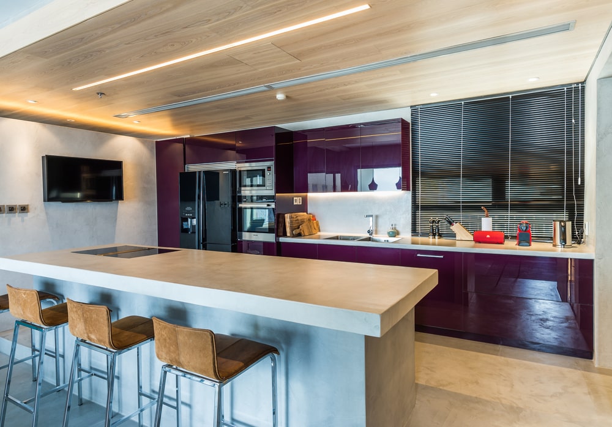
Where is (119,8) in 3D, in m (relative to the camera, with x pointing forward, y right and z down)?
(1.94, -0.97, -1.06)

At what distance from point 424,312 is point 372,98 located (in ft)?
7.28

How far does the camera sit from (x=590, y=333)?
3.07 meters

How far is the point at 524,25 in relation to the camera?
7.20 feet

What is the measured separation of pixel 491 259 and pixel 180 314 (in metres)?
2.68

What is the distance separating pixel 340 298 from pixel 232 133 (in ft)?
13.3

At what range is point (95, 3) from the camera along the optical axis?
198 centimetres

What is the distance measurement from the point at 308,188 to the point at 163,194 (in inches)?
99.5

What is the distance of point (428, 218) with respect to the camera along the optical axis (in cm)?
426

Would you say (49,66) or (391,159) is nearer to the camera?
(49,66)

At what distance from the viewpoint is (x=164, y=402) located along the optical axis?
2.34 metres

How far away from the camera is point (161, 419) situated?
237 centimetres

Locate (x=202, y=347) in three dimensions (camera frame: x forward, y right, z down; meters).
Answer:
(1.58, -0.43, 0.57)

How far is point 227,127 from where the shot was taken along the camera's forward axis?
5309 mm

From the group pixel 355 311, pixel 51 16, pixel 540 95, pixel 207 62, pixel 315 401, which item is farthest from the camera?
pixel 540 95

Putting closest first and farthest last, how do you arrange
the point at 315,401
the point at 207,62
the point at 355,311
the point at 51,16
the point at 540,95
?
the point at 355,311
the point at 315,401
the point at 51,16
the point at 207,62
the point at 540,95

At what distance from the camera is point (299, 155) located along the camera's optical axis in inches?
192

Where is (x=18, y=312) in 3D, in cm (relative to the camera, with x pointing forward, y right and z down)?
(243, -186, 64)

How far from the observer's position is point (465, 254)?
138 inches

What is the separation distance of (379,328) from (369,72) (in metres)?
2.26

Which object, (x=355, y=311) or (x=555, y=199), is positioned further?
(x=555, y=199)

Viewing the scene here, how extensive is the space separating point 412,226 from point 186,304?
114 inches

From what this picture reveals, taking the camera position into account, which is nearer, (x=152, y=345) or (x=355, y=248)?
(x=152, y=345)
